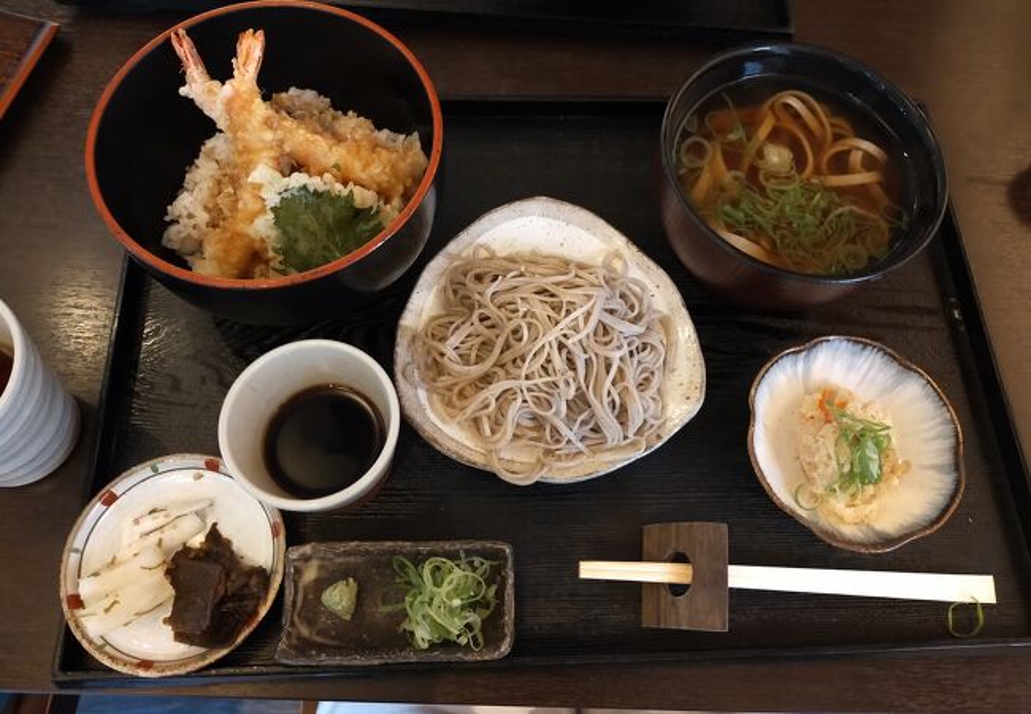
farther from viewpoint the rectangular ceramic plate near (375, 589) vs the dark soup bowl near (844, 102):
the dark soup bowl
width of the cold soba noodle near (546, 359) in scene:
12.7 cm
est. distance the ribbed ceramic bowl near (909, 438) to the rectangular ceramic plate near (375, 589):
28.0 cm
